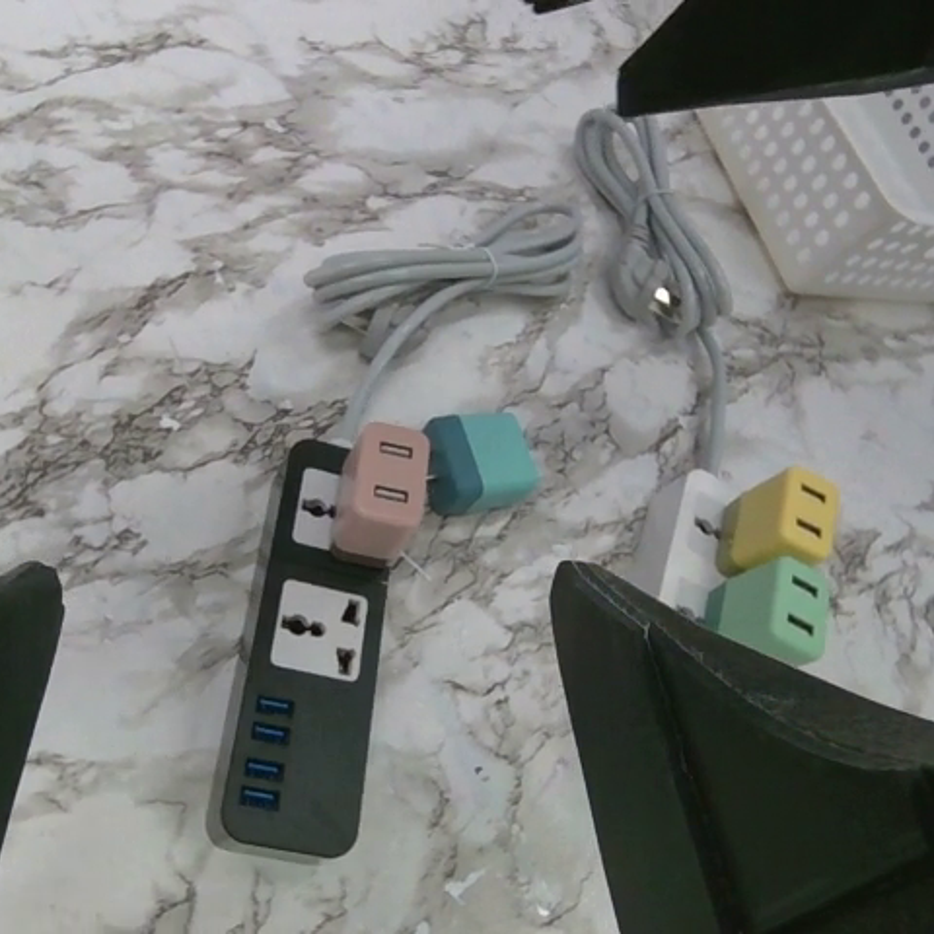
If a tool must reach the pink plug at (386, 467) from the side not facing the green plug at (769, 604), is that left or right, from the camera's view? left
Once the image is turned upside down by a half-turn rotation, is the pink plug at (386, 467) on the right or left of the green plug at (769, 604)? right
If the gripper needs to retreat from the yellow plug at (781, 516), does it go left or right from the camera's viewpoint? left
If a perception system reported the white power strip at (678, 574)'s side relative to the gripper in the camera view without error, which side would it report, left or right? right
